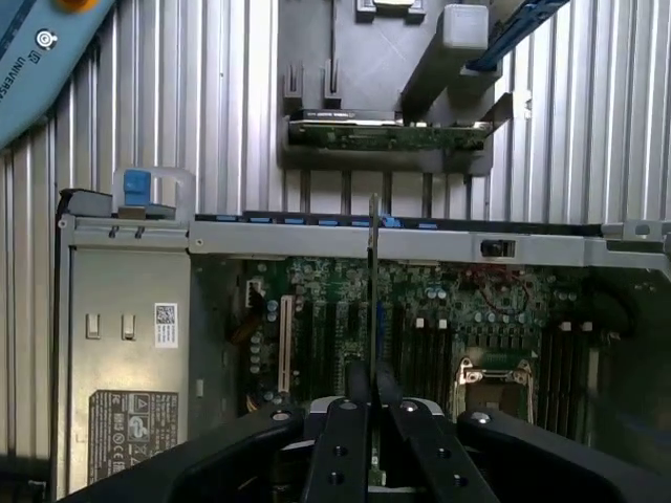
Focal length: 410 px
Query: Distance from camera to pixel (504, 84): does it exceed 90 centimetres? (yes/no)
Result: No.
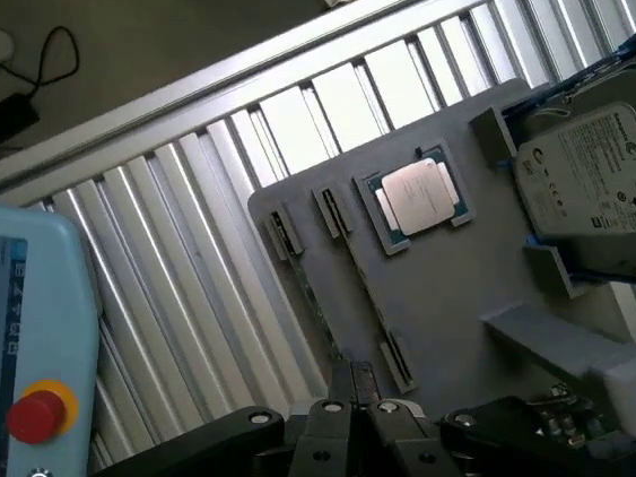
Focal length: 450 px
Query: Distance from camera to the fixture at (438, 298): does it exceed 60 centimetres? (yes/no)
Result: No.
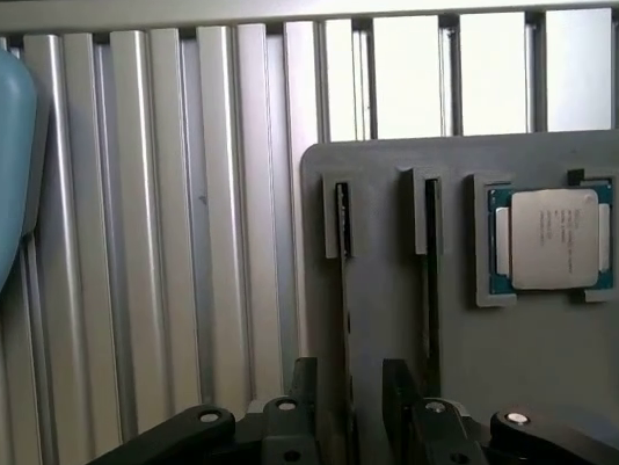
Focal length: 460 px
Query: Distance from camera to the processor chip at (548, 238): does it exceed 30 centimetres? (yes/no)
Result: No.
